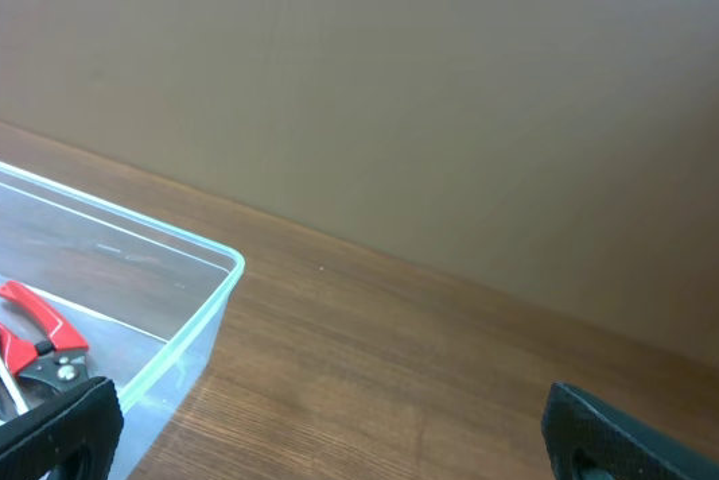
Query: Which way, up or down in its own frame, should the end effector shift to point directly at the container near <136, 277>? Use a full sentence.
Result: For pointing at the container near <136, 277>, the required vertical shift in the gripper frame is down.
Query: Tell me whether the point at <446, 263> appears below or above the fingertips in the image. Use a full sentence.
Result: In the image, the point at <446, 263> is above the fingertips.
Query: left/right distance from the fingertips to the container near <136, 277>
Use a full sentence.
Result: Measured sideways from the fingers, the position of the container near <136, 277> is 15.6 cm to the left.
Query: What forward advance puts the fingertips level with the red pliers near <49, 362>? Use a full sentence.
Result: Ignoring sideways offset, the red pliers near <49, 362> is ahead of the fingertips along the gripper's axis by 15.7 cm.
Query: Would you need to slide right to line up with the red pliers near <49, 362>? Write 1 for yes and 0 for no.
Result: 0
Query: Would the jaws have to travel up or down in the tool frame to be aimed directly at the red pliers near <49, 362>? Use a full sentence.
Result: In the gripper frame, pointing straight at the red pliers near <49, 362> requires the gripper to move down.
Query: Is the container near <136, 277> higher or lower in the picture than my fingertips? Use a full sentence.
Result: In the picture, the container near <136, 277> appears higher than the fingertips.
